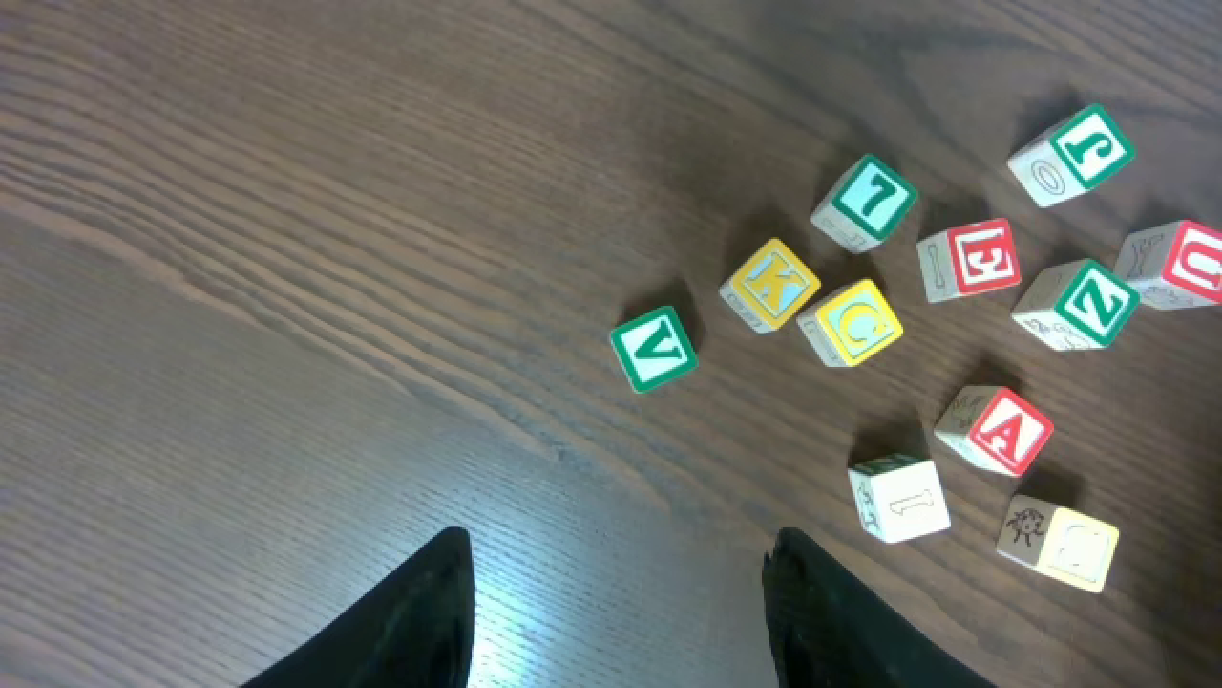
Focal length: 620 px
### Is the yellow-faced cube at [770, 287] small enough across to fit a 0.9 inches opening?
no

### How far is the green-faced cube at [1075, 308] located from the yellow-faced cube at [770, 287]? Tell me briefly.
5.4 inches

### From the camera, how far is the green-faced cube at [1075, 308]? Tell me briefly.
10.7 inches.

### camera to the yellow-faced cube at [770, 287] distance pls
Answer in a sentence.
The depth is 10.7 inches.

